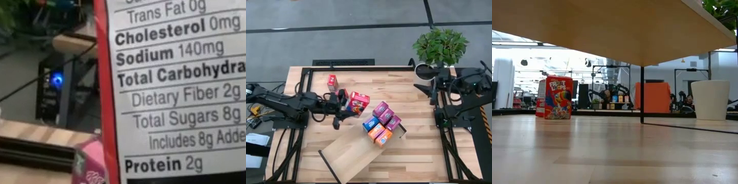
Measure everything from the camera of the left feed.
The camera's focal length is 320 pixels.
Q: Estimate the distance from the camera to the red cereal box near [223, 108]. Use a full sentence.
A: The red cereal box near [223, 108] lies at roughly 5.5 centimeters from the camera.
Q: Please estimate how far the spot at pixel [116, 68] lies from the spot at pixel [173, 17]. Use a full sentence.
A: A straight line from the spot at pixel [116, 68] to the spot at pixel [173, 17] would be 1.5 centimeters long.
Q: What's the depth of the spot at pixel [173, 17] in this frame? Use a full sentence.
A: Looking through the camera, the spot at pixel [173, 17] is about 6.1 centimeters away.
